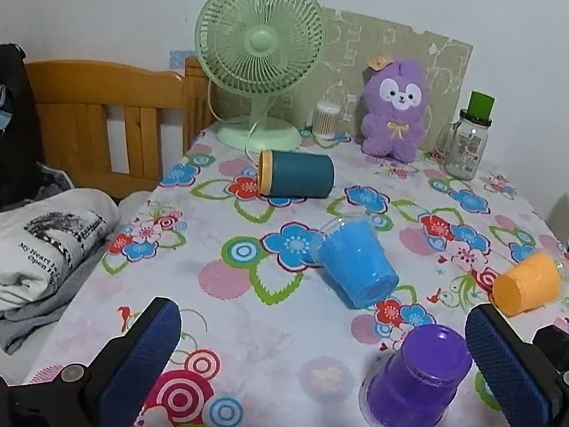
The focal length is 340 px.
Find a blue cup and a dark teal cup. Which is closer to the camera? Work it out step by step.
Blue cup: pixel (358, 262), depth ≈ 32.9 cm
Dark teal cup: pixel (298, 174), depth ≈ 49.0 cm
Comparison: 32.9 < 49.0
Closer to the camera: blue cup
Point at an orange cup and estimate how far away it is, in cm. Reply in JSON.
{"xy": [527, 283], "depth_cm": 33.6}
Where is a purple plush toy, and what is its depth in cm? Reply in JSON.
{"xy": [393, 114], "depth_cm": 67.5}
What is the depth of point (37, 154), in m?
0.70
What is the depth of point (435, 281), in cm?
39.8
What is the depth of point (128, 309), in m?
0.28
